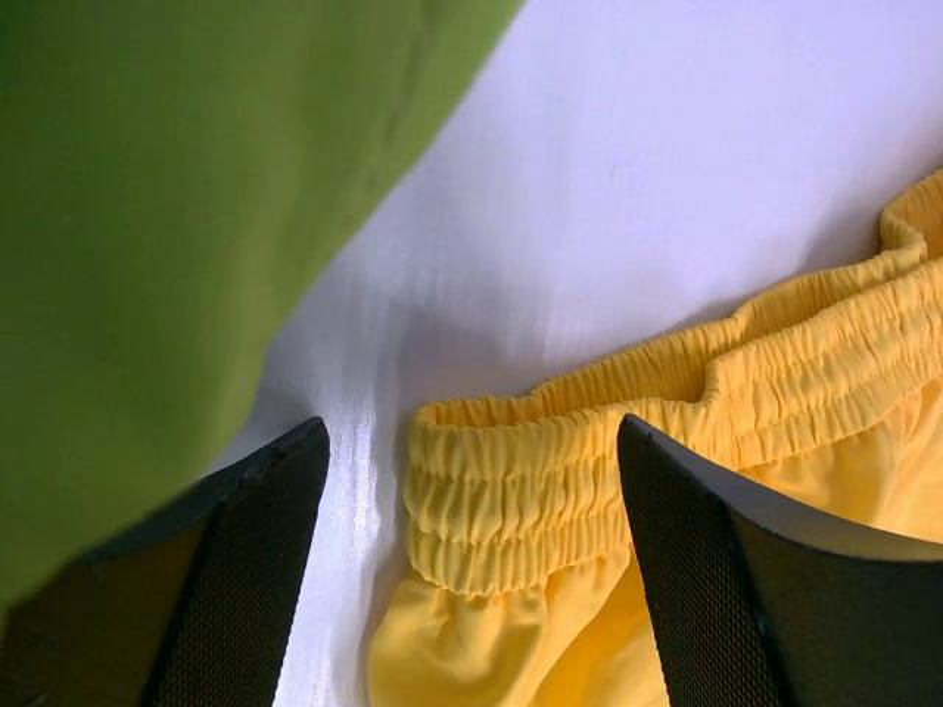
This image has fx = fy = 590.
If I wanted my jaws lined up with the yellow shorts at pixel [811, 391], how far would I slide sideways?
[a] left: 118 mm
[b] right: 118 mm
b
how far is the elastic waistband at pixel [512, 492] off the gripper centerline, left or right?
Right: 11 mm.
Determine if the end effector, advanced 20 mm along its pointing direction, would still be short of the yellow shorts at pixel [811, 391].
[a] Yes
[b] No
a
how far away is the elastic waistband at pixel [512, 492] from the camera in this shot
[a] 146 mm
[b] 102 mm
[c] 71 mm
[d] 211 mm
a
